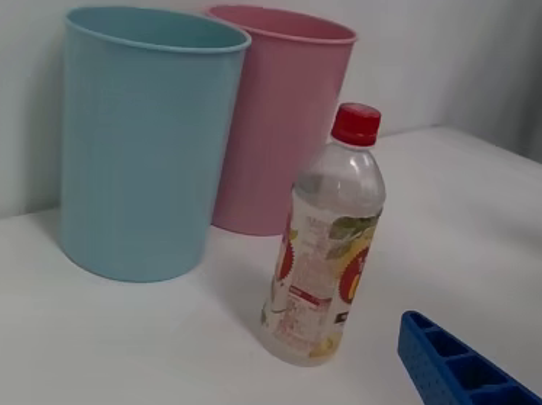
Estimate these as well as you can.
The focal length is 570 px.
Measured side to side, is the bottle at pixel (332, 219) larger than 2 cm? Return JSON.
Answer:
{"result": true}
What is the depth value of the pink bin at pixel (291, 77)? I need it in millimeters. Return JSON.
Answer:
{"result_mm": 522}
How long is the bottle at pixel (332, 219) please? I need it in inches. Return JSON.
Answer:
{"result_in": 7.7}
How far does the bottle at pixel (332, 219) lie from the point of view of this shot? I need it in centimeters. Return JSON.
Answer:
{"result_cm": 37.8}
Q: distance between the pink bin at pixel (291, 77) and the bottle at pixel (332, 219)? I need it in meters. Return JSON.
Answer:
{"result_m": 0.187}
